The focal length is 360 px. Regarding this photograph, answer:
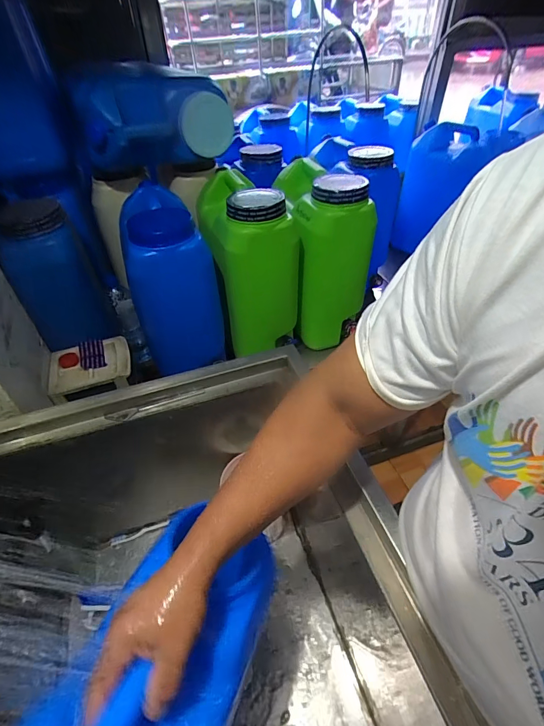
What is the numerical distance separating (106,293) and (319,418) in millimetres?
747

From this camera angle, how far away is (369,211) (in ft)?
2.718

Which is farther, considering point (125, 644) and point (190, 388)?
point (190, 388)

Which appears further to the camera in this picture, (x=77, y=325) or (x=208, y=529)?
(x=77, y=325)

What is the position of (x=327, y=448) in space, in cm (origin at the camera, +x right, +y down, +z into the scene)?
(5.6, 8.6, 36.8)

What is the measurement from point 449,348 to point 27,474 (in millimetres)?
942

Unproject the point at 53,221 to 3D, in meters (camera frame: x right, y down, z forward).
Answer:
(-0.453, -0.294, 0.754)

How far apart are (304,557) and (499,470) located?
692 mm

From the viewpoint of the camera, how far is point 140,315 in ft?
2.588

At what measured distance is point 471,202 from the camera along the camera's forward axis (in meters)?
0.234

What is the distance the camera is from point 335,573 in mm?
805

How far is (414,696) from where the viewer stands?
65.3 centimetres

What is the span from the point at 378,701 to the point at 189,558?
588mm

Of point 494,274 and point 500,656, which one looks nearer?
point 494,274

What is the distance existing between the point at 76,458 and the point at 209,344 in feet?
1.415

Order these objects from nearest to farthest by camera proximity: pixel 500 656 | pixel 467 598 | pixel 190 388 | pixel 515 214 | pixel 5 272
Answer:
pixel 515 214
pixel 500 656
pixel 467 598
pixel 190 388
pixel 5 272

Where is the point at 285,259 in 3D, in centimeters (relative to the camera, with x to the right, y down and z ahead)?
(3.1, -23.5, 82.3)

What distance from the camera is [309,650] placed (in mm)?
705

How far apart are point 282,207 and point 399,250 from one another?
26.54 inches

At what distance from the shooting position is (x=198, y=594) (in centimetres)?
32.8

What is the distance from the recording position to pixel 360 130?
1.612m

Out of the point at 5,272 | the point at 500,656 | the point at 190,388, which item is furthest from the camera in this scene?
the point at 5,272

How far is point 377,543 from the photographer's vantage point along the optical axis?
463 millimetres
